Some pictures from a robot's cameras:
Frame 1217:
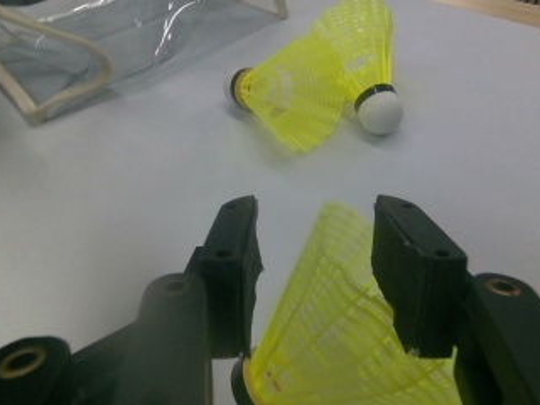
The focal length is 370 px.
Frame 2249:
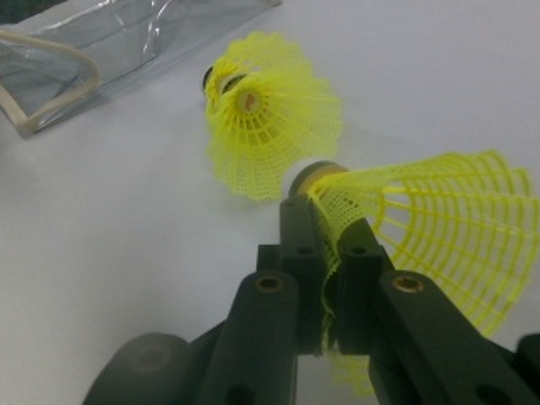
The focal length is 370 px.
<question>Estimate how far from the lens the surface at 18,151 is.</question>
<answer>26.2 cm</answer>
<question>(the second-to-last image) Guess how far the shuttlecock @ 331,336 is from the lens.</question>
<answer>13.8 cm</answer>
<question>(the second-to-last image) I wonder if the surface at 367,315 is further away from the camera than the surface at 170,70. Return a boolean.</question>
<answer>False</answer>
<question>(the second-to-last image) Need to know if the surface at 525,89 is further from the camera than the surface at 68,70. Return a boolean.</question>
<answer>False</answer>
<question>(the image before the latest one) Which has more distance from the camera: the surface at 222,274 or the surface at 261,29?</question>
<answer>The surface at 261,29</answer>
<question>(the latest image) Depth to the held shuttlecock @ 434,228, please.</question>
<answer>12.0 cm</answer>
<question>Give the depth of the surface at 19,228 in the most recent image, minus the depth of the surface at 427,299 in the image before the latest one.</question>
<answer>13.9 cm</answer>
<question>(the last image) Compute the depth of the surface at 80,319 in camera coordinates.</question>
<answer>16.4 cm</answer>
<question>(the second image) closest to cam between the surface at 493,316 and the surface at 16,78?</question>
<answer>The surface at 493,316</answer>
